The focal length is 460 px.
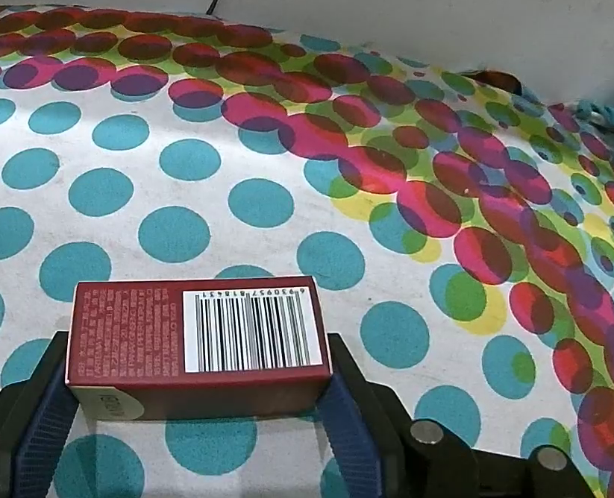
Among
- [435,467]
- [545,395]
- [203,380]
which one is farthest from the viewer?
[545,395]

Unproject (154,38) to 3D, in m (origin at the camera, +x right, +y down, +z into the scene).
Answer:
(-0.083, -0.121, 0.231)

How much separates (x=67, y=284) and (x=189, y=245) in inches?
1.70

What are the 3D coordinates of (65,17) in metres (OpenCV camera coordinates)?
(-0.147, -0.149, 0.234)

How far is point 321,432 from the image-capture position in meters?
0.124

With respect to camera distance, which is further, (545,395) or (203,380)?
(545,395)

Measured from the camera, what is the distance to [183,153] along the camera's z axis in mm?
179

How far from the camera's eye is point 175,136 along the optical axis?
0.184m

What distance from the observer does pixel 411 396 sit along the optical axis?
0.137 metres

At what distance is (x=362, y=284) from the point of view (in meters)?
0.158

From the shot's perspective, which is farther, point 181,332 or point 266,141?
point 266,141

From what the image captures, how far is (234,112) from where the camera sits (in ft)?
0.658

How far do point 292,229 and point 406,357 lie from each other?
61 mm

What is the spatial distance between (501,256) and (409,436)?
119mm

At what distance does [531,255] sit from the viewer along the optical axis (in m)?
0.186

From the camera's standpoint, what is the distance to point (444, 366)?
0.477ft

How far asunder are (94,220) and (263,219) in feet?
0.201

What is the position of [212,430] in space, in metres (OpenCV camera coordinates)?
(-0.024, 0.050, 0.118)

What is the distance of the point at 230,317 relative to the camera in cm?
10.7

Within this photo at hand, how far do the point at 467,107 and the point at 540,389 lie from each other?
16.4 cm

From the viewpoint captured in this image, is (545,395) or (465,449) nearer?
(465,449)

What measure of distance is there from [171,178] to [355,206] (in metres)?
0.072

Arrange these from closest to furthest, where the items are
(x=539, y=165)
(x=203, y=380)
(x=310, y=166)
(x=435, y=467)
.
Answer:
(x=435, y=467) < (x=203, y=380) < (x=310, y=166) < (x=539, y=165)
